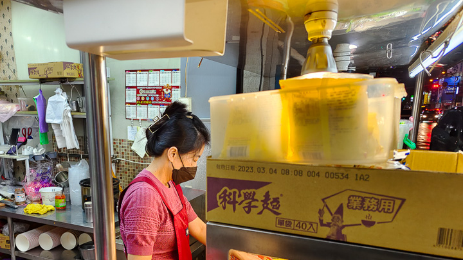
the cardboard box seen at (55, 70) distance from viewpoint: 212.7cm
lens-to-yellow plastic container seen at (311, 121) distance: 59.1cm
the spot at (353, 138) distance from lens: 57.7cm
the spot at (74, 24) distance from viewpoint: 59.1cm
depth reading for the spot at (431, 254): 56.2cm
